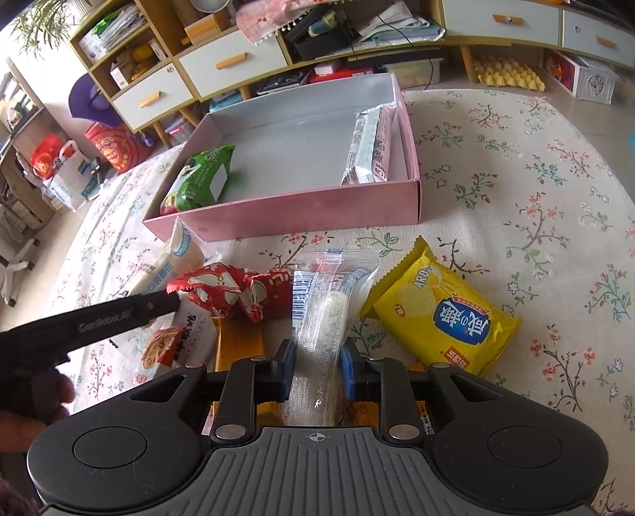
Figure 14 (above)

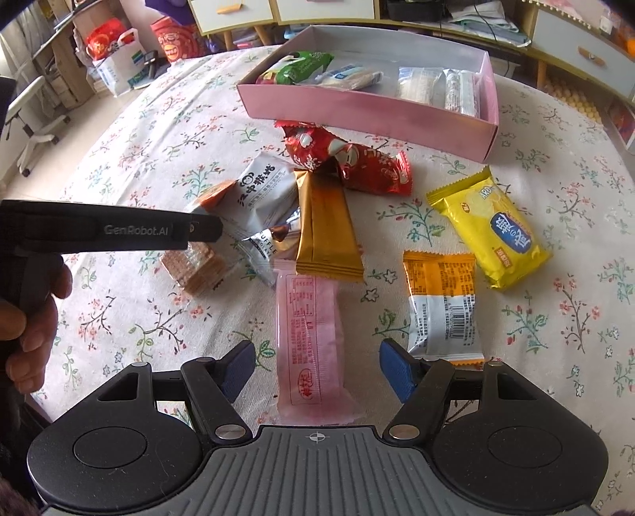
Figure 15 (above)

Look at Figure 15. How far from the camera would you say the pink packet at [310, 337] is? 0.14 m or so.
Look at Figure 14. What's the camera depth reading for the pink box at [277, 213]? 0.23 m or so.
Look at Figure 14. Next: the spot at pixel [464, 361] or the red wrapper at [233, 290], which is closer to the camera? Pretty sure it's the spot at pixel [464, 361].
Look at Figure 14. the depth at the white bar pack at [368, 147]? About 0.23 m from the camera.
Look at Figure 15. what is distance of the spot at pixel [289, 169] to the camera The camera is 0.22 m from the spot at pixel [289, 169].
